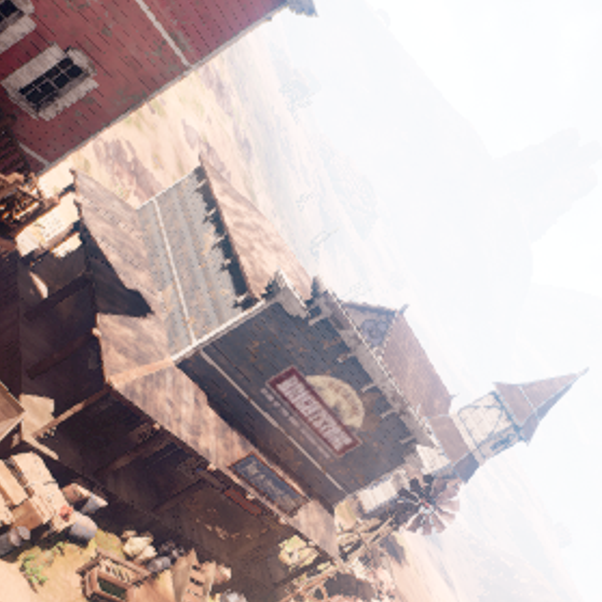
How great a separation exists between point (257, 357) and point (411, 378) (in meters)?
32.0

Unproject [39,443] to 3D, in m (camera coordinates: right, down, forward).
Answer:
(-6.43, 3.66, 17.47)

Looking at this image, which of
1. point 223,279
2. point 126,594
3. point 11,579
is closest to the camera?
point 11,579

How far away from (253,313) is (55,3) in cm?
813

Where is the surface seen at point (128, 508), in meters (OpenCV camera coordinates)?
(-4.93, 6.05, 19.64)

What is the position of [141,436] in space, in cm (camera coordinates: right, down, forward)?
(-414, 368, 1822)

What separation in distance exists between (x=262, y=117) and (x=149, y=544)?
226ft

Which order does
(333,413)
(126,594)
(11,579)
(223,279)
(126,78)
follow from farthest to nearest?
(333,413) → (223,279) → (126,594) → (126,78) → (11,579)

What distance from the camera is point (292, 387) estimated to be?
2125cm

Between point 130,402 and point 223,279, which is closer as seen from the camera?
point 130,402

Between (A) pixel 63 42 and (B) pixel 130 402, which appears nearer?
(A) pixel 63 42

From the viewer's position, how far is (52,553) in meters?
16.7

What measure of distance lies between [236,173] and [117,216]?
41.4 meters

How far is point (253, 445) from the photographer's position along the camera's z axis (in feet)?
71.1

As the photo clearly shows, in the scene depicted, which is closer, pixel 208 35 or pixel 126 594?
pixel 208 35

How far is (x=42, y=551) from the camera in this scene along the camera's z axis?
53.9 feet

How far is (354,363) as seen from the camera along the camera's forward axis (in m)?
21.4

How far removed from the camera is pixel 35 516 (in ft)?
51.0

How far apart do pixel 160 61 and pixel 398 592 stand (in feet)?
133

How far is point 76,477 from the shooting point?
1800 cm

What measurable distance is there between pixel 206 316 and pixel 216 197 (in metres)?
4.76

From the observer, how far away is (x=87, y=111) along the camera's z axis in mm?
16826

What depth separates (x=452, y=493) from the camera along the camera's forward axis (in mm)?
28710
